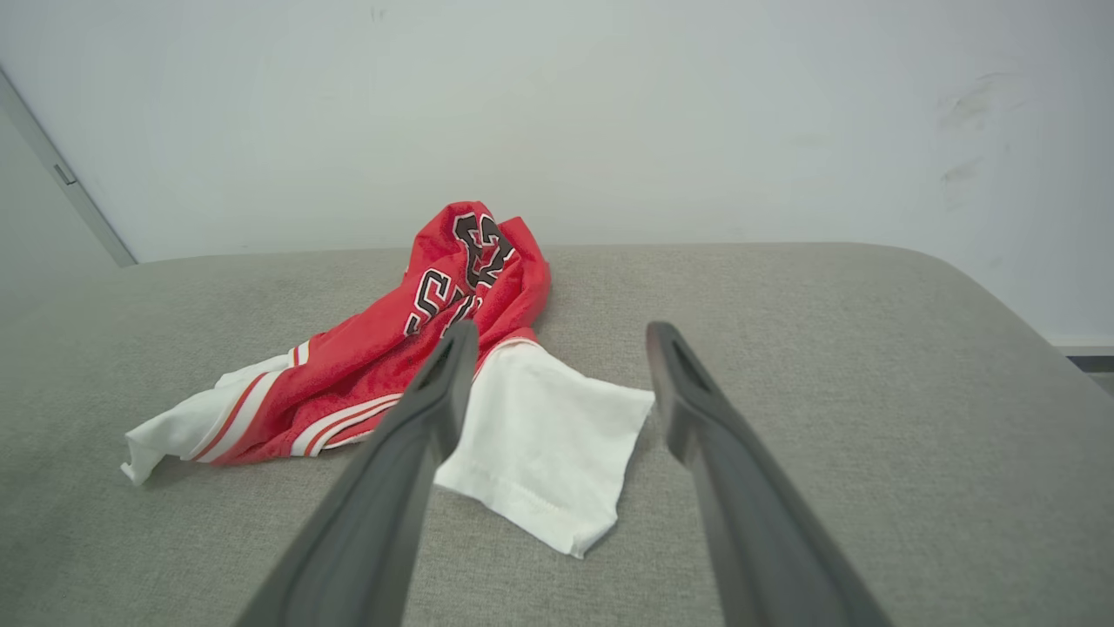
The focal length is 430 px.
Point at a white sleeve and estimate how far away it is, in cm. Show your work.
Location: (554, 421)
Edge pixels: (515, 523), (577, 373)
Span in the image = √((577 - 515)² + (523 - 373)²) = 162 px
True span ≈ 8.4 cm
Distance from the camera = focal length × true span / span in the image = 430 × 8.4 / 162 = 22.3 cm
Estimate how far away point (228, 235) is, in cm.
74.3
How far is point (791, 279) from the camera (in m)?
0.394
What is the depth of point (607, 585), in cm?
20.0
